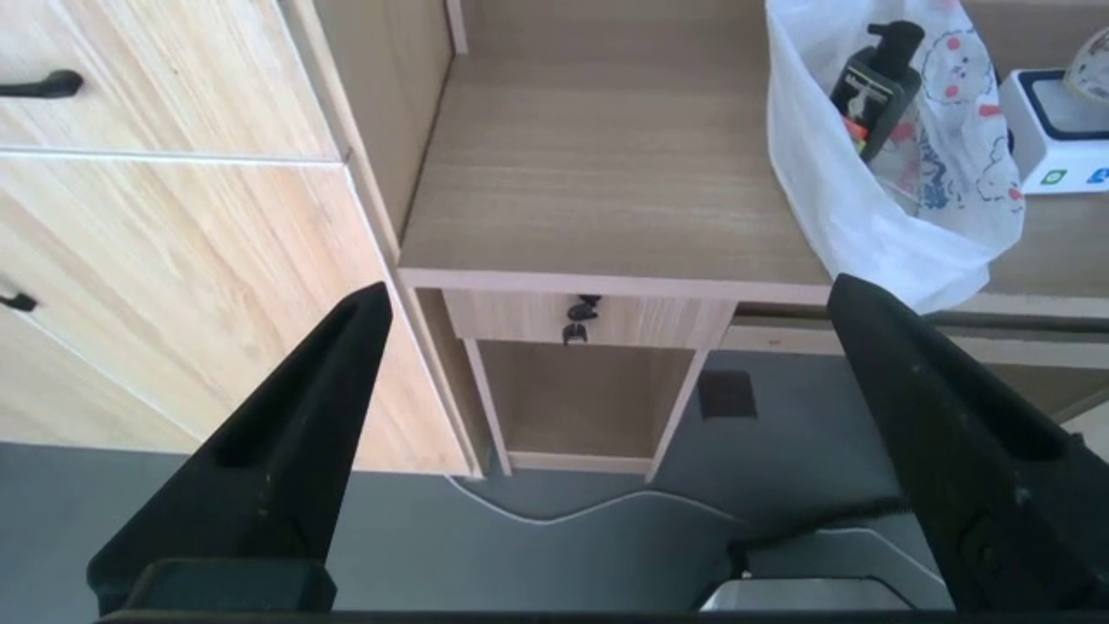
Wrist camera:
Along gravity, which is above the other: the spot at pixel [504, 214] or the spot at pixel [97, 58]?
The spot at pixel [97, 58] is higher.
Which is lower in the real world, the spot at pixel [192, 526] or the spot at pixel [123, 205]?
It's the spot at pixel [123, 205].
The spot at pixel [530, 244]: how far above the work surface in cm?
It's 0.0 centimetres up.
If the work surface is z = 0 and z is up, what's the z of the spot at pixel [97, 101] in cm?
Its height is 15.3 centimetres.
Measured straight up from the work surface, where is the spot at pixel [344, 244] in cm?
Its height is 1.6 centimetres.
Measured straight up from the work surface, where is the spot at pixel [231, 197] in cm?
Its height is 6.9 centimetres.
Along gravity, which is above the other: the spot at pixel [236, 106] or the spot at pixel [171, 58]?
The spot at pixel [171, 58] is higher.
